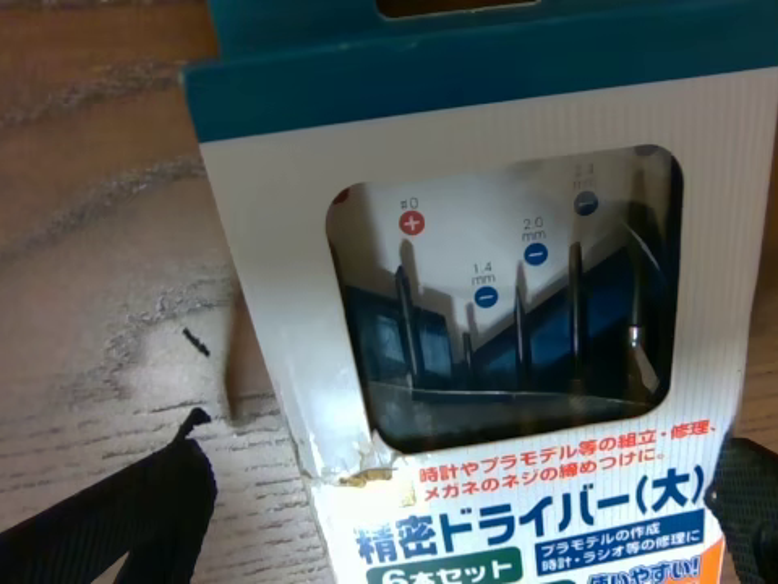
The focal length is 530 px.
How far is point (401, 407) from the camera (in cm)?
8.6
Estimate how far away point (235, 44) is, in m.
0.076
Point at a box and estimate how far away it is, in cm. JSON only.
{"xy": [490, 167], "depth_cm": 6.9}
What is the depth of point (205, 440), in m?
0.107
